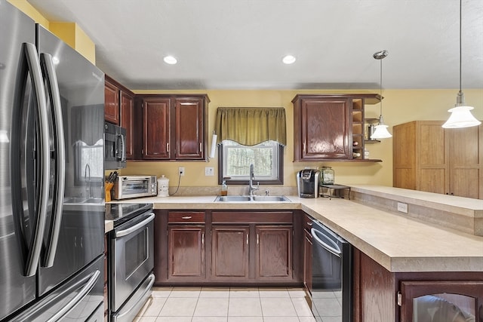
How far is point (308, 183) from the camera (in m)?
2.818
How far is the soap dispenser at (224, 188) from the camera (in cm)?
306.6
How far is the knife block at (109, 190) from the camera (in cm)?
256.8
